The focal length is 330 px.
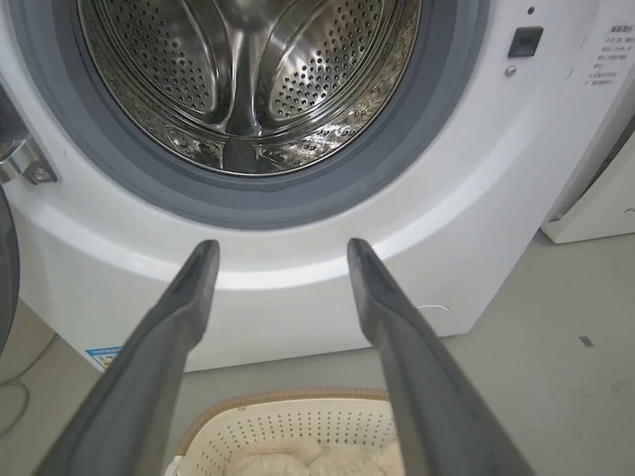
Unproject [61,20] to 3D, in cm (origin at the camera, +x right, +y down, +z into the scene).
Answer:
(-17.9, -15.3, 20.1)

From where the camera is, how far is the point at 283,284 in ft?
1.291

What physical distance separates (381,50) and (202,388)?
66.5cm

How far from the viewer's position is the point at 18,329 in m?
0.580

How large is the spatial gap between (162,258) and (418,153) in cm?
29.1

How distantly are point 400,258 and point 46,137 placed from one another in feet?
1.205

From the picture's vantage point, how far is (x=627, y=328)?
611 mm

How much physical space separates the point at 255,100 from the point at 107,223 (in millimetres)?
419

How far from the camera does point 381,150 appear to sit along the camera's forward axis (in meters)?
0.330

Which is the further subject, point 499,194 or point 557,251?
point 557,251

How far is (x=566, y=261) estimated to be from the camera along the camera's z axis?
2.378 feet

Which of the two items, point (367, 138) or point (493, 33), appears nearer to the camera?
point (493, 33)

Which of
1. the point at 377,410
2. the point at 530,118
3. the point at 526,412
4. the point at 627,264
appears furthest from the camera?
the point at 627,264

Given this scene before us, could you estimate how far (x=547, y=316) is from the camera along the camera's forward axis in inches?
24.92

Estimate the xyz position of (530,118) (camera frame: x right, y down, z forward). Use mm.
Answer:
(189, -108, 299)

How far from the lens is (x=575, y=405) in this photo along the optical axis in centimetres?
52.0

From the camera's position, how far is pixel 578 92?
27.7 centimetres

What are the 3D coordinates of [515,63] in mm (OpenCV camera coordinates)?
(161, -143, 269)

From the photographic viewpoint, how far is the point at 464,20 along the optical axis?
0.237 meters

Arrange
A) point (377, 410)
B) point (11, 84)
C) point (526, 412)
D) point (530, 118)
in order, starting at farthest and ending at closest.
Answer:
point (526, 412), point (377, 410), point (530, 118), point (11, 84)

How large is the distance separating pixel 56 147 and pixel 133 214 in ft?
0.285

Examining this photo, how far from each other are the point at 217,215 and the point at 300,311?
183 millimetres
